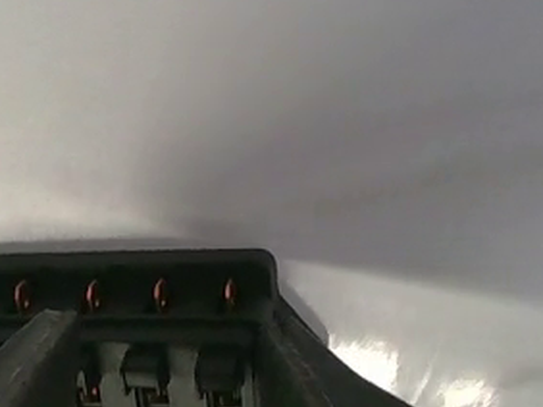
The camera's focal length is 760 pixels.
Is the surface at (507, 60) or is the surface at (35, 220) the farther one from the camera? the surface at (35, 220)
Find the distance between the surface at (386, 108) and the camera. 156mm
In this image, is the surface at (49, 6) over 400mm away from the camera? nope
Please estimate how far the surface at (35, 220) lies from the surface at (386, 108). 83mm
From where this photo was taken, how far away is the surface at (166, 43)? 157mm
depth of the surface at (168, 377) 154mm
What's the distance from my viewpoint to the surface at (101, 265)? 165mm
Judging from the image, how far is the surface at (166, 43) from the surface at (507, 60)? 67mm
